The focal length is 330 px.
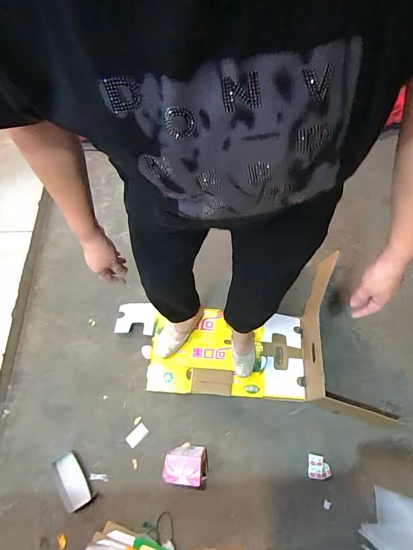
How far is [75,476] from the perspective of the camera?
1.084m

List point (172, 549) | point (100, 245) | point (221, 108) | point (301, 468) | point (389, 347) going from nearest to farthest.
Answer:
1. point (221, 108)
2. point (100, 245)
3. point (172, 549)
4. point (301, 468)
5. point (389, 347)

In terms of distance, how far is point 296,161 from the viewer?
288 millimetres

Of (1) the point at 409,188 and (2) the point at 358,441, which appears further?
(2) the point at 358,441

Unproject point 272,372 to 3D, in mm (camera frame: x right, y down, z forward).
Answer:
(247, 368, 1234)

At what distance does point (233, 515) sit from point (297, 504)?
21.4 cm

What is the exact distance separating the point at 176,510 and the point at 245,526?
22.6 cm

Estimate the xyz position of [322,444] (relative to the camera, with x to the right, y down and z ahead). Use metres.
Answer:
(0.407, 0.594, 1.147)

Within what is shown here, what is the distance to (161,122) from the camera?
0.848 feet

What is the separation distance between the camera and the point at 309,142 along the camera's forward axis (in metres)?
0.266

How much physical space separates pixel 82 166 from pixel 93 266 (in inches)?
7.46

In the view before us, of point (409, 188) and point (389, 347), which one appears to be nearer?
point (409, 188)

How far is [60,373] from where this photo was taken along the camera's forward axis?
4.161 ft

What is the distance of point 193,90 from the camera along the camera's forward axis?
233 millimetres

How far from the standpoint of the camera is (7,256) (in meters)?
1.398

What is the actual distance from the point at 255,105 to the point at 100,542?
1242 mm

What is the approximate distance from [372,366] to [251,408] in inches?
20.25

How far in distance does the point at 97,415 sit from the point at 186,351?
1.296ft

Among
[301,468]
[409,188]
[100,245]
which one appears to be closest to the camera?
[409,188]

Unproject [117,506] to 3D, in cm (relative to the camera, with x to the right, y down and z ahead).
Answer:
(-28.4, 74.3, 105.1)

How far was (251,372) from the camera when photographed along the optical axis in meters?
1.208

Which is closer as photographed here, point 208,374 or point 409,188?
point 409,188

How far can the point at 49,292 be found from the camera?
1384 millimetres
